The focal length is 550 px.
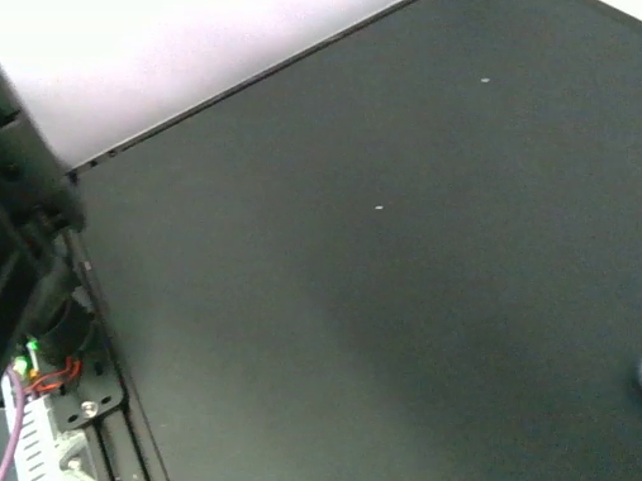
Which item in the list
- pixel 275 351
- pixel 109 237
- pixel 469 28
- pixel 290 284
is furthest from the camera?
pixel 469 28

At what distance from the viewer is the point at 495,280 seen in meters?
0.540

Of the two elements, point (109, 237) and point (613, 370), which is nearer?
point (613, 370)

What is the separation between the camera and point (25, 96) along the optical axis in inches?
25.58

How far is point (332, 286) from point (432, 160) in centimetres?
19.0

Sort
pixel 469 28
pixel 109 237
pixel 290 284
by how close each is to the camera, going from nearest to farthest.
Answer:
1. pixel 290 284
2. pixel 109 237
3. pixel 469 28

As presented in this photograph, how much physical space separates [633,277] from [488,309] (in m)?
0.126

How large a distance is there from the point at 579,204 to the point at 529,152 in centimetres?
7.8

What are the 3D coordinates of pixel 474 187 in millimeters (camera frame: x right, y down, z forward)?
(155, -55, 601)

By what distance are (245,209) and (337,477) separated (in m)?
0.297

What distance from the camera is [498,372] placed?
0.491 metres

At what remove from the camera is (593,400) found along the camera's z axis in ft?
1.555

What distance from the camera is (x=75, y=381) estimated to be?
510mm

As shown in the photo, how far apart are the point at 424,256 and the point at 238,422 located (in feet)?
0.781

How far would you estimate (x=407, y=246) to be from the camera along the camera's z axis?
1.869 feet

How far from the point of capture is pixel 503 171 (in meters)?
0.610

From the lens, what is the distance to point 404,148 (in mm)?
643

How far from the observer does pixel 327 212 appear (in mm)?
606

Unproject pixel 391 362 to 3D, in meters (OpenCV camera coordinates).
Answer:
(0.060, 0.107, 0.505)

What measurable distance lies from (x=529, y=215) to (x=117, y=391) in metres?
0.435

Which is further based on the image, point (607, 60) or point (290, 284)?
point (607, 60)

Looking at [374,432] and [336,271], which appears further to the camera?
[336,271]

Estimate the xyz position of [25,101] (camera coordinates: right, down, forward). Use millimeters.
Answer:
(-382, -180, 655)
